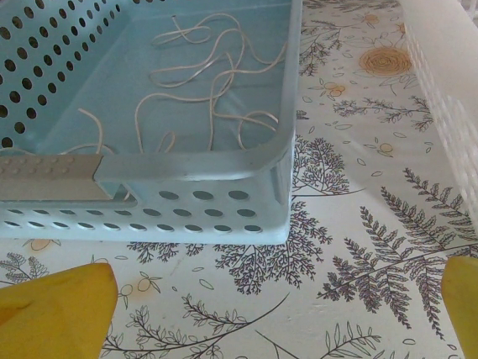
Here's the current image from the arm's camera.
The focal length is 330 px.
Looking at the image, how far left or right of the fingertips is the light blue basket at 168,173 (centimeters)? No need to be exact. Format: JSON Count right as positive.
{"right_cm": -4}

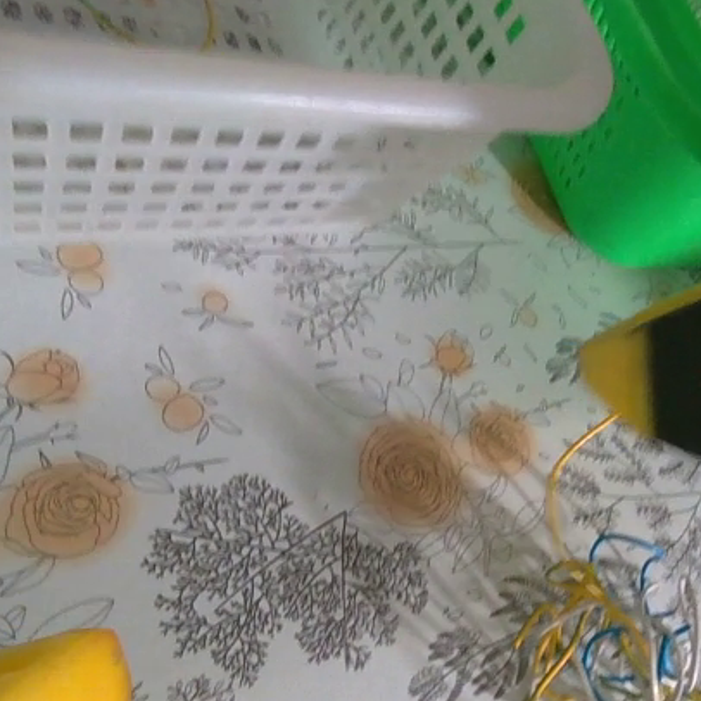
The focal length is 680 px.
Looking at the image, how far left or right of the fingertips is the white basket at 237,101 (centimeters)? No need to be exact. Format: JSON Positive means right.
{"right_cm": -4}

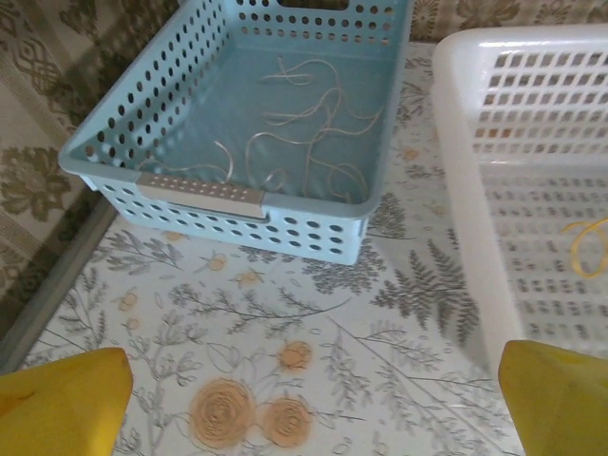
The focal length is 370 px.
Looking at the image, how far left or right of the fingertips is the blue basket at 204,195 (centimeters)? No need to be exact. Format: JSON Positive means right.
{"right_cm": -6}

